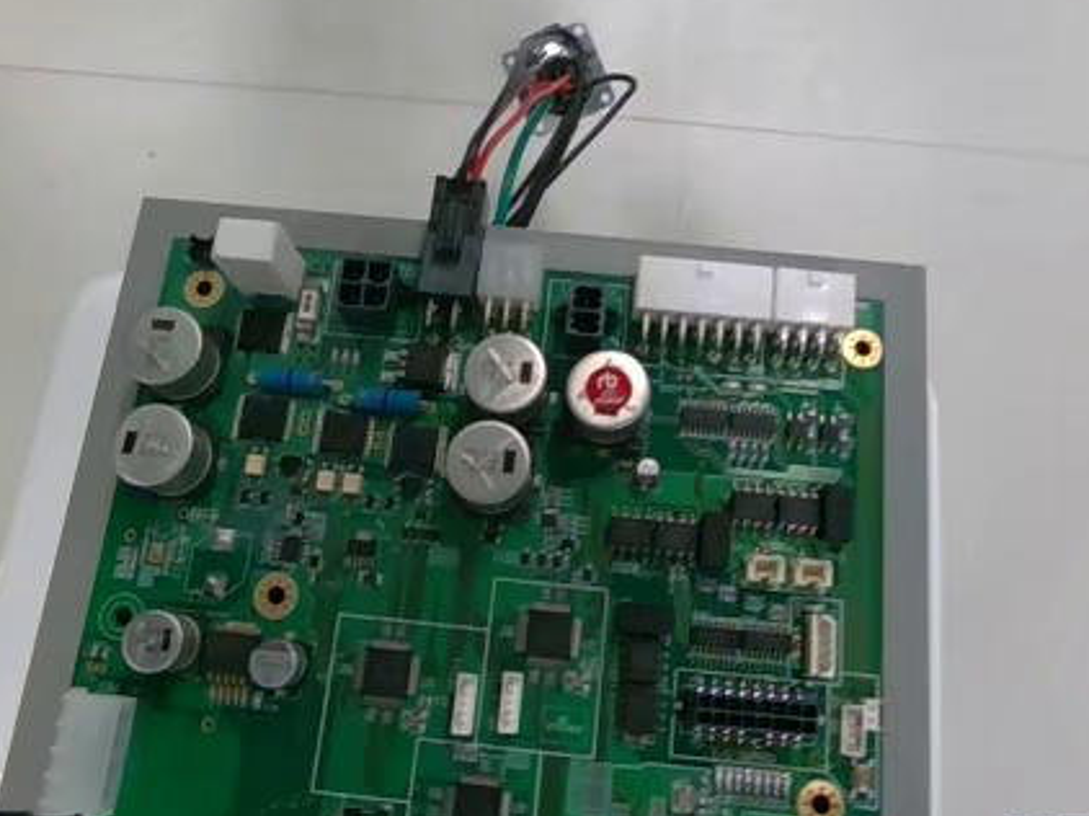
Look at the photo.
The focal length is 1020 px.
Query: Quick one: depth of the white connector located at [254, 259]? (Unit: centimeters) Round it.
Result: about 22 cm
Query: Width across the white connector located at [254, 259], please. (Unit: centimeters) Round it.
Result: about 2 cm
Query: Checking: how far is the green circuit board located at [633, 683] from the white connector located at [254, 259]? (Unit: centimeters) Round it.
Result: about 12 cm
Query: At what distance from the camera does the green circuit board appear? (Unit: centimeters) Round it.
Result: about 21 cm
